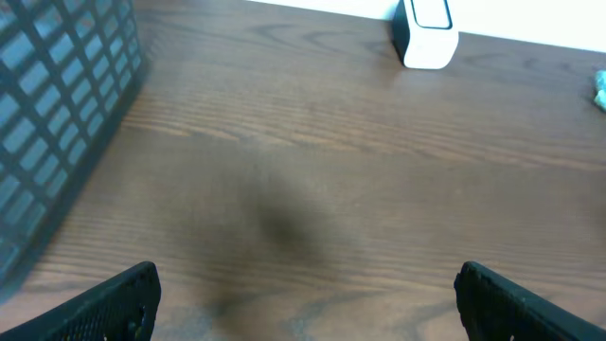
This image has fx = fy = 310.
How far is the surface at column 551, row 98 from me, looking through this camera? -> 55.2 centimeters
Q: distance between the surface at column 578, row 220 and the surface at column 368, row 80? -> 34.9 centimeters
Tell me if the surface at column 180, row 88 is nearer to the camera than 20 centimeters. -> no
